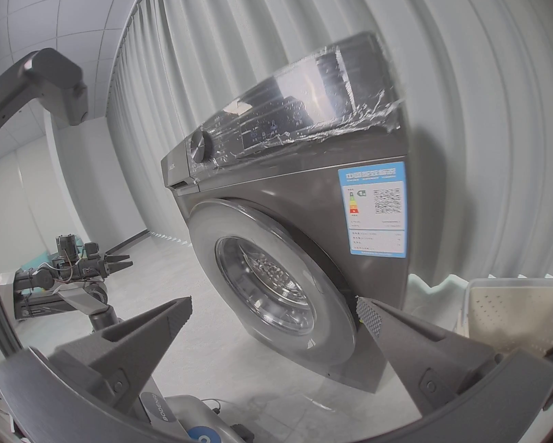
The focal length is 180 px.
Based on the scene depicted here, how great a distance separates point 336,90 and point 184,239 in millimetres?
2363

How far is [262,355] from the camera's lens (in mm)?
666

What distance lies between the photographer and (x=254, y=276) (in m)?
0.56

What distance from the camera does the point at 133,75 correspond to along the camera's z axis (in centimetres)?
114.6

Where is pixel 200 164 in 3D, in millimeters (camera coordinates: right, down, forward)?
(-144, -107, 311)

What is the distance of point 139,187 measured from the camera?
89.25 inches

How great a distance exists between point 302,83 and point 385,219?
16.5 centimetres

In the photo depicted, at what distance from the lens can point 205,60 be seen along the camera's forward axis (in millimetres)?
747

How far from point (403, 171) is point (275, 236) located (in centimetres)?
15.9

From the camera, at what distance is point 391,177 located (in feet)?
0.49

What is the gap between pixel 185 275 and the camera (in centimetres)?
144.5

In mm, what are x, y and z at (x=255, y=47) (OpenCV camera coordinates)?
(-87, -760, 569)

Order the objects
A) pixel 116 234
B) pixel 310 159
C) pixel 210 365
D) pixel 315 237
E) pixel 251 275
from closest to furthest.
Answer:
pixel 310 159
pixel 315 237
pixel 251 275
pixel 210 365
pixel 116 234

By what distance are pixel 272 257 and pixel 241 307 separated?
0.33 meters

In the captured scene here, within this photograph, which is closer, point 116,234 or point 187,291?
point 187,291

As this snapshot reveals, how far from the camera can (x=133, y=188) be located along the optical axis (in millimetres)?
2570

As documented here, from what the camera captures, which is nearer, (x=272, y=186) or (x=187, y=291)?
(x=272, y=186)
